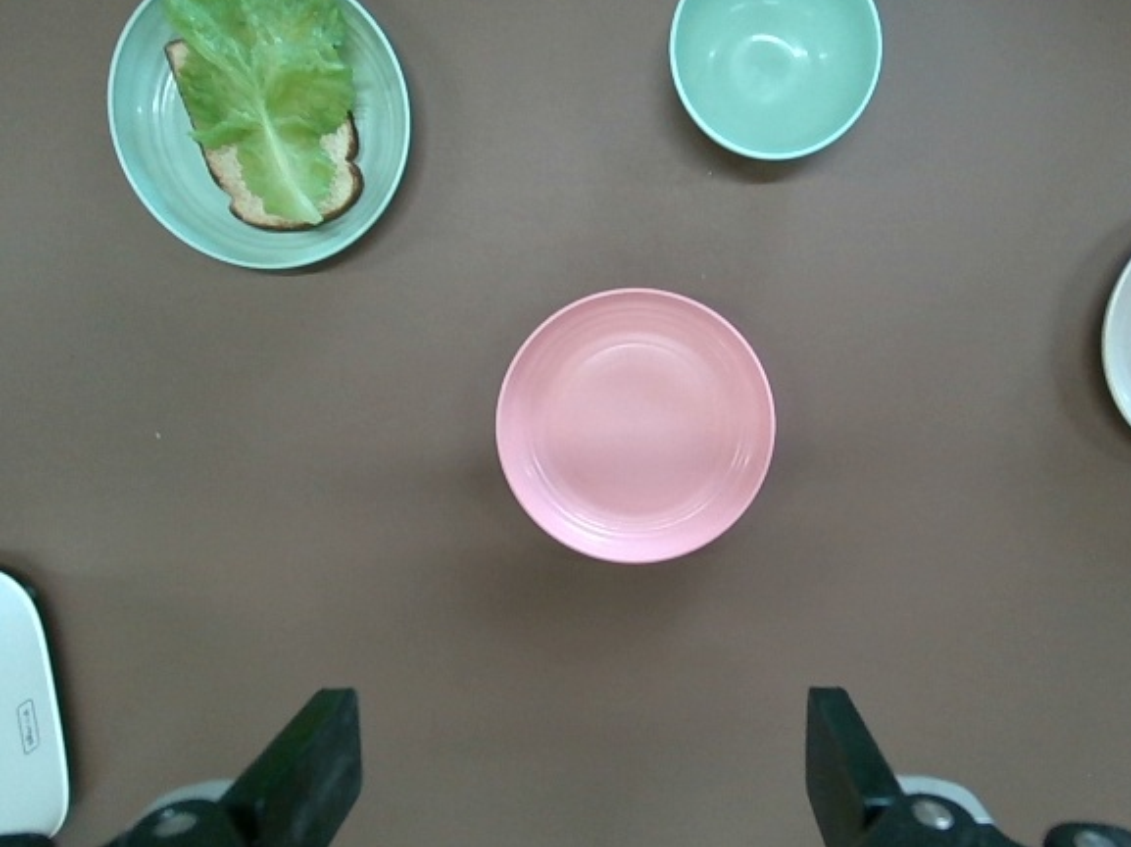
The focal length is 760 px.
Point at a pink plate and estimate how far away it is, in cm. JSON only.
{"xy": [634, 410], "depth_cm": 56.1}
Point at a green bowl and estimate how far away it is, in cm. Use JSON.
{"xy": [777, 42], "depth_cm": 50.9}
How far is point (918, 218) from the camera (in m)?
0.544
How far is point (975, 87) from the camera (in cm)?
53.1
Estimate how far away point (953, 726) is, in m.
0.603
